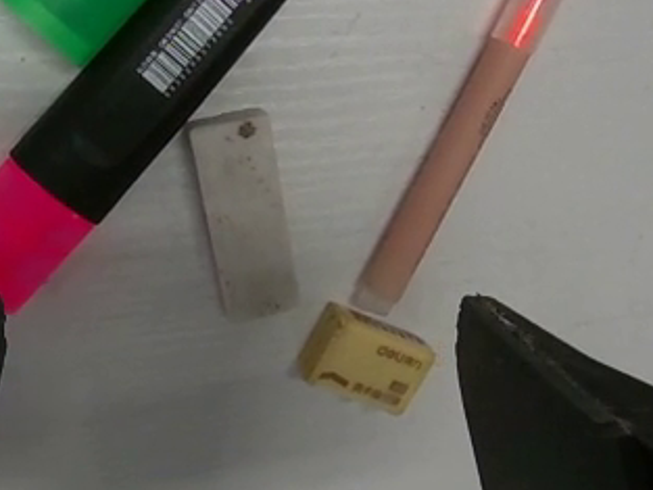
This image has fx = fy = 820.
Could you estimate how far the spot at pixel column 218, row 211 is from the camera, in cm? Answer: Around 20.6 cm
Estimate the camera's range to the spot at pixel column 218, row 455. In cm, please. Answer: Around 24.3 cm
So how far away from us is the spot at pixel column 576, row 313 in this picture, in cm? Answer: Around 26.1 cm
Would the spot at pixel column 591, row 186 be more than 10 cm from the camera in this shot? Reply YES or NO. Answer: YES
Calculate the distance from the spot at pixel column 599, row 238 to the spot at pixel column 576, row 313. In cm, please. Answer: Around 2.5 cm
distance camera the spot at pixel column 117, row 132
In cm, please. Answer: Around 18.7 cm
